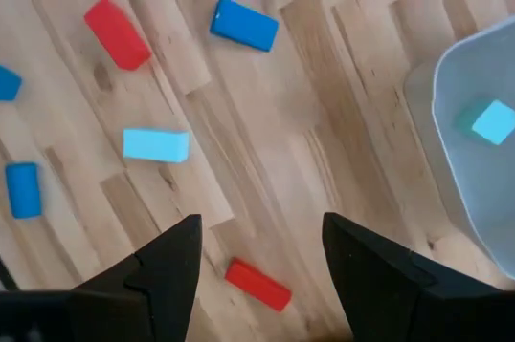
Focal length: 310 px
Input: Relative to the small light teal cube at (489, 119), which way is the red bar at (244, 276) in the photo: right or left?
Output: Left.
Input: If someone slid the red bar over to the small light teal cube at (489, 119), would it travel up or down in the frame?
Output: Up.
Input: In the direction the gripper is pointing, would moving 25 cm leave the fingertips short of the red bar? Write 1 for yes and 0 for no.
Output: 0
